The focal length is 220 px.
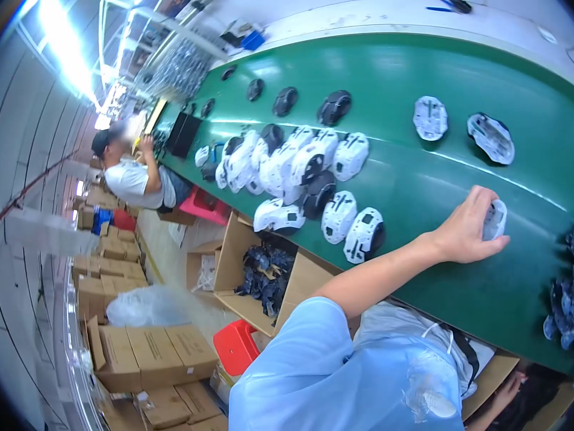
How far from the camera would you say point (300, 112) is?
1.412 metres

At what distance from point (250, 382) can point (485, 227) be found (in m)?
0.415

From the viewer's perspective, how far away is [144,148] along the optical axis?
1177 millimetres

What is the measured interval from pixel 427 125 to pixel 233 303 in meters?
0.888

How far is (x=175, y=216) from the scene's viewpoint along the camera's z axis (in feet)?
6.597

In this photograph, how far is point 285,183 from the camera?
54.4cm

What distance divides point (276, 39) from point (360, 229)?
930mm

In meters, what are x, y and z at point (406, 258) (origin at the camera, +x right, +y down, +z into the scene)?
(0.182, 0.066, 0.298)

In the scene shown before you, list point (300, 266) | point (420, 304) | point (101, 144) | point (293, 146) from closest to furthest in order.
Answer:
point (420, 304)
point (293, 146)
point (300, 266)
point (101, 144)

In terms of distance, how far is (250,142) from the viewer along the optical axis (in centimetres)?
65.7

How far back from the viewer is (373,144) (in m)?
0.464

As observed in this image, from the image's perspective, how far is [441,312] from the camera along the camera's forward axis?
0.327 meters

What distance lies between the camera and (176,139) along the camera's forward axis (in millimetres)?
978

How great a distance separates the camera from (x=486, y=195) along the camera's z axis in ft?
0.751

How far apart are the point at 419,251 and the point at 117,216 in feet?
15.085

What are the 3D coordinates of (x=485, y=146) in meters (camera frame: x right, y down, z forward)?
(0.388, -0.137, 0.285)

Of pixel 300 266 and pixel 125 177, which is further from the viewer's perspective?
pixel 125 177

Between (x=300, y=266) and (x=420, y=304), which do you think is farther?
(x=300, y=266)

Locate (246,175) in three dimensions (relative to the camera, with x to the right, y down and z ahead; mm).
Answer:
(-119, -115, 630)

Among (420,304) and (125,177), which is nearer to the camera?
(420,304)

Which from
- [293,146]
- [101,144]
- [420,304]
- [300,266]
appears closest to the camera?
[420,304]

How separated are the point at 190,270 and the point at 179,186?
818mm

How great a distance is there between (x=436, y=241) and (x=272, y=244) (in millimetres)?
731
